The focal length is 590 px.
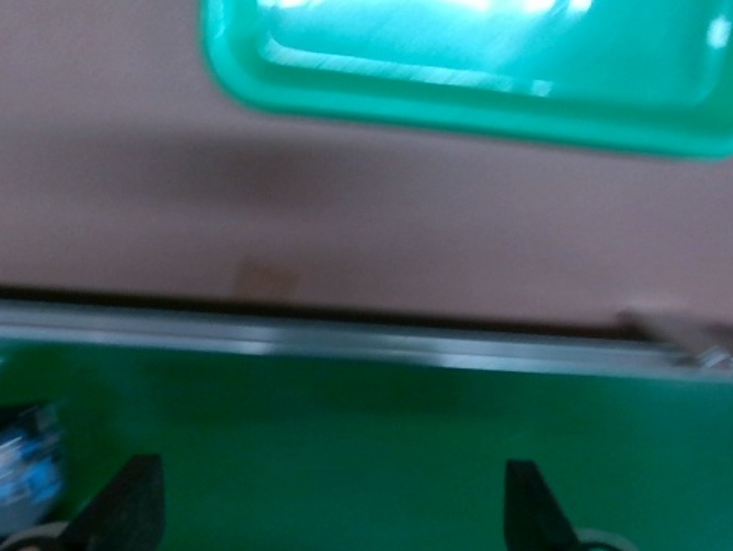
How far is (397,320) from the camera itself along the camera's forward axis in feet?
0.986

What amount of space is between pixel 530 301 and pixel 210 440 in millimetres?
168

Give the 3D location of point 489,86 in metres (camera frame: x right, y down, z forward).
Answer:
(0.057, -0.087, 0.265)

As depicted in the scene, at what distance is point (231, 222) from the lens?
11.09 inches

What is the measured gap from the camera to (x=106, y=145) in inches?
10.56

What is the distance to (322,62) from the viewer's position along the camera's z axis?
0.259m

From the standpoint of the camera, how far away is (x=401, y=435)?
0.242 meters

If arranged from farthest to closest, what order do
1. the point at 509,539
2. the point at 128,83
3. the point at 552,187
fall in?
the point at 552,187, the point at 128,83, the point at 509,539

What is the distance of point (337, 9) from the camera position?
25.3 cm

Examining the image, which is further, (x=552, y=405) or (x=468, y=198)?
(x=468, y=198)

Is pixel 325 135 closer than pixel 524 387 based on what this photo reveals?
No

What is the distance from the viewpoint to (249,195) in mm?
278

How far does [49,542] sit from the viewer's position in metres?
0.113

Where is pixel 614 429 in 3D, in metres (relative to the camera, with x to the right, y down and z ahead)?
(0.105, 0.065, 0.246)

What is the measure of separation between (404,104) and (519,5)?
70 mm

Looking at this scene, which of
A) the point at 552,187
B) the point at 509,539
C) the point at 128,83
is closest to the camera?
the point at 509,539

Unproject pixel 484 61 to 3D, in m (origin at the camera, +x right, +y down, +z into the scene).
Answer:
(0.054, -0.098, 0.262)

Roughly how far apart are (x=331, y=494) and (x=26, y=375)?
0.427 ft

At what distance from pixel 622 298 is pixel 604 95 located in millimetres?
104

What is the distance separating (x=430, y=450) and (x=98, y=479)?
137mm

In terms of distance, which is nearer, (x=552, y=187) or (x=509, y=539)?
(x=509, y=539)

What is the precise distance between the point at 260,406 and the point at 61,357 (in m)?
0.078

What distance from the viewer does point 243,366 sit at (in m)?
0.230
